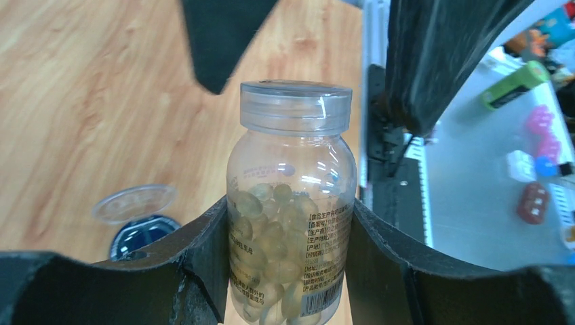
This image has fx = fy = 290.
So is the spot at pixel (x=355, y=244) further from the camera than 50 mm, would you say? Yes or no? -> Yes.
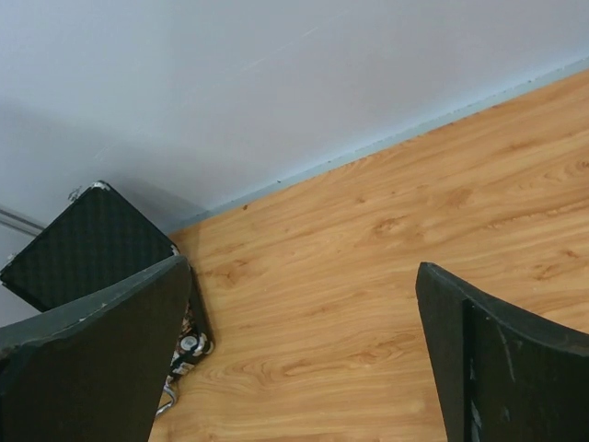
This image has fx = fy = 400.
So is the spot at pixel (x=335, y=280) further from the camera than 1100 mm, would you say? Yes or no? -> No.
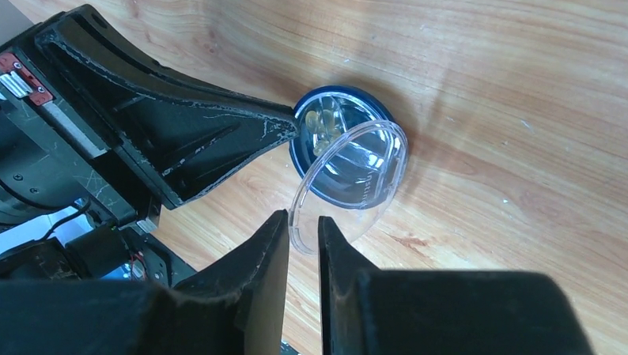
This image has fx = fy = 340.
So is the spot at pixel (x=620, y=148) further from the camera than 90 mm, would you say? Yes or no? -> Yes.
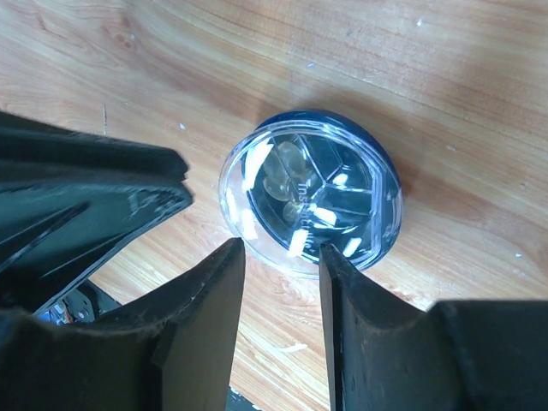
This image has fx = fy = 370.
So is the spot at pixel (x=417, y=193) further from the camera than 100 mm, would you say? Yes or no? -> Yes.
